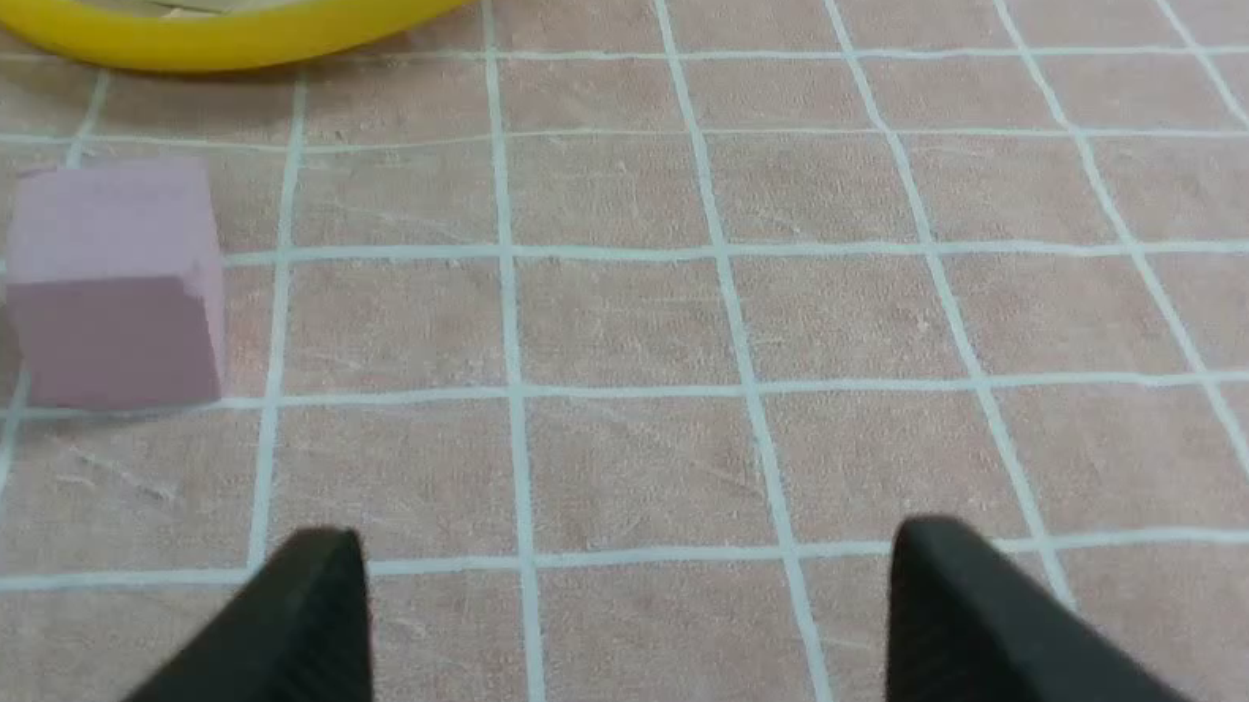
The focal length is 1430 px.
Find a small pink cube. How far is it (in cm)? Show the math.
Position in the image: (113, 258)
Opposite edges: (109, 161), (122, 408)
Size in pixels = sqrt((122 - 109)**2 + (408 - 161)**2) = 247 px
Actual size ~ 4.8 cm
Distance from the camera = focal length * actual size / size in pixels = 1430 * 4.8 / 247 = 27.8 cm
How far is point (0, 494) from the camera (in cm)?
26.3
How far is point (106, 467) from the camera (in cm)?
26.8
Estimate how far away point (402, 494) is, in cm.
26.7
